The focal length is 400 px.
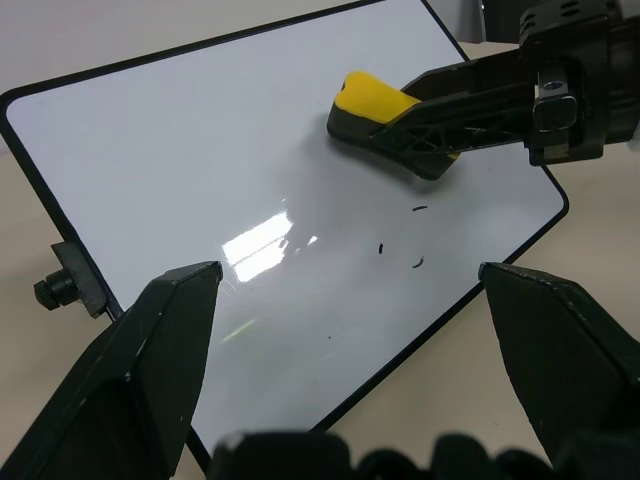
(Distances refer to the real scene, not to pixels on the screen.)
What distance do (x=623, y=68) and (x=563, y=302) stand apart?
0.12 m

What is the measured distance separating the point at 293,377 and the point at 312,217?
3.07 inches

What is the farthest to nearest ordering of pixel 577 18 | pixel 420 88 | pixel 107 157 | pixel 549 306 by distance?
1. pixel 420 88
2. pixel 107 157
3. pixel 577 18
4. pixel 549 306

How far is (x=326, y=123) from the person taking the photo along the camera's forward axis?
222mm

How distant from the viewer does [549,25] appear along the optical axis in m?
0.15

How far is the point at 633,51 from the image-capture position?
0.459 ft

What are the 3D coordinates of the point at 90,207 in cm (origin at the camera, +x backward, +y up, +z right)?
(-16.8, 1.5, -9.8)

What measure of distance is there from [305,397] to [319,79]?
176 mm

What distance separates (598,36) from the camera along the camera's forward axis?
0.14 m

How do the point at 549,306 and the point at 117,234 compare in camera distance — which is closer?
the point at 549,306

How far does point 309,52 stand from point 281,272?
0.14 meters

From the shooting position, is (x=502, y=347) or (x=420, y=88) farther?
(x=420, y=88)

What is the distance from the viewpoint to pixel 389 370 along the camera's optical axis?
0.19 m

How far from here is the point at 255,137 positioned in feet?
0.67

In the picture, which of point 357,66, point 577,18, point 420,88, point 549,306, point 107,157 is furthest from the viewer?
point 357,66

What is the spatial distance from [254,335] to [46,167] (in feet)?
0.38

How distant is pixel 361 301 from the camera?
0.636 ft

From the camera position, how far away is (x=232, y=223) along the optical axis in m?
0.19

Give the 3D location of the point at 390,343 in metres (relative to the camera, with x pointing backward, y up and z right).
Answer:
(-0.191, -0.050, 0.035)

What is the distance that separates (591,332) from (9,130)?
215 mm

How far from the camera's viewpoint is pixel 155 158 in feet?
0.60

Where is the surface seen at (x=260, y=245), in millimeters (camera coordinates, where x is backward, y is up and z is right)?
(-187, -2, -28)

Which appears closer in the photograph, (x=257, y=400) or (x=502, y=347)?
(x=502, y=347)
